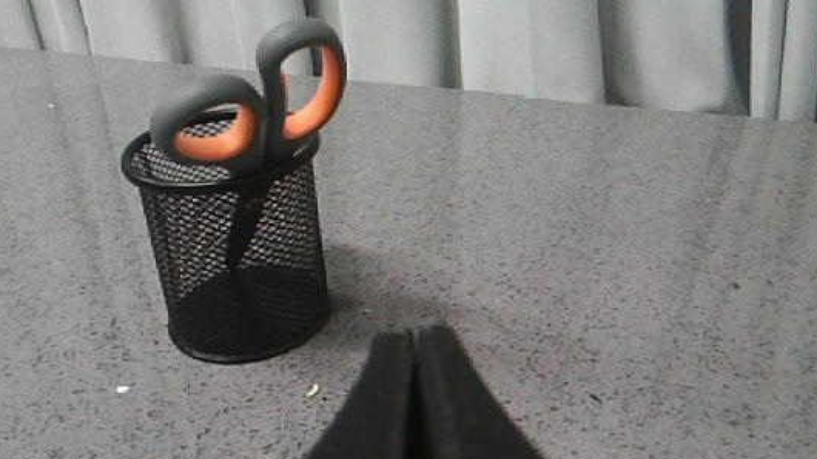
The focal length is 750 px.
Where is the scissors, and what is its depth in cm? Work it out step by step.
Position in the image: (265, 134)
Opposite edges: (176, 161), (342, 55)
Size in the image = √((342 - 176)² + (161 - 55)²) = 197 px
Real size ≈ 7.6 cm
Distance from the camera = focal length · real size / size in the image = 750 · 7.6 / 197 = 28.9 cm
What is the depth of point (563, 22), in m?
0.646
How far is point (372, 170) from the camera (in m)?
0.548
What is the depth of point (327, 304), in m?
0.392
